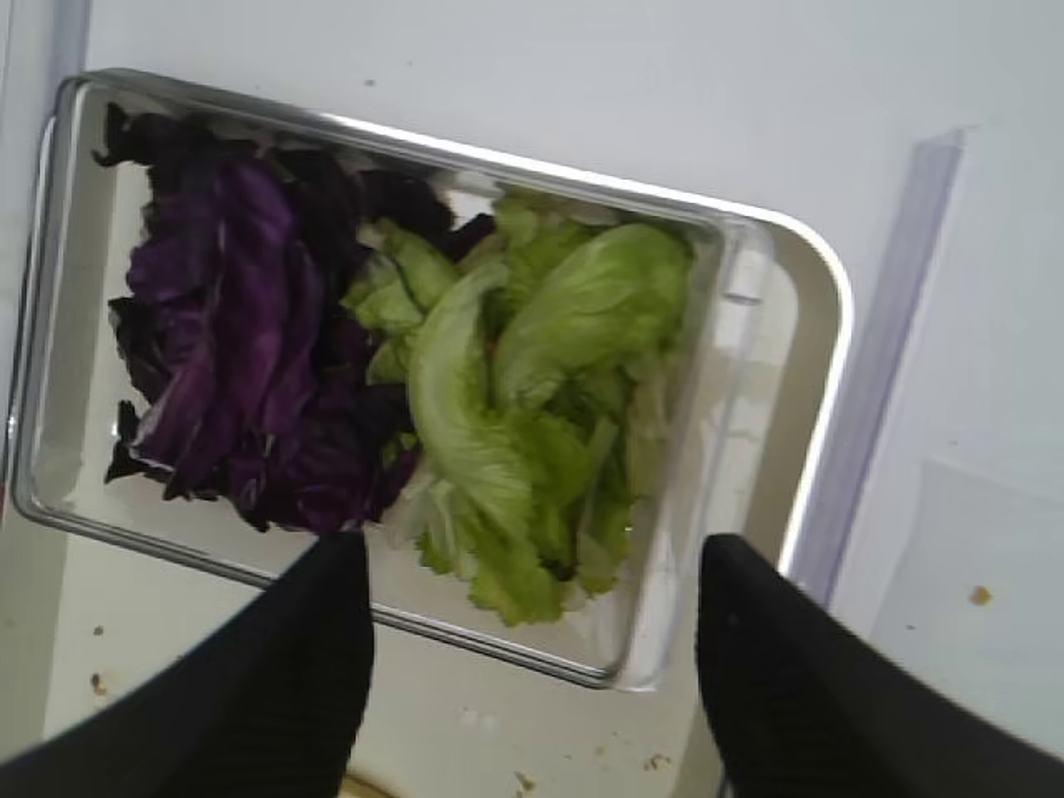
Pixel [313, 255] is 2.2 centimetres above the table.
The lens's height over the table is 26.7 centimetres.
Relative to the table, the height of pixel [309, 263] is 2.3 centimetres.
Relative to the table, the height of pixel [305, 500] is 2.6 centimetres.
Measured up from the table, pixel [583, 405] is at 2.8 centimetres.
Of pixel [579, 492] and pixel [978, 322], pixel [978, 322] is lower.
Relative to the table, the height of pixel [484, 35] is 0.0 centimetres.
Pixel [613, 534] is 2.5 centimetres above the table.
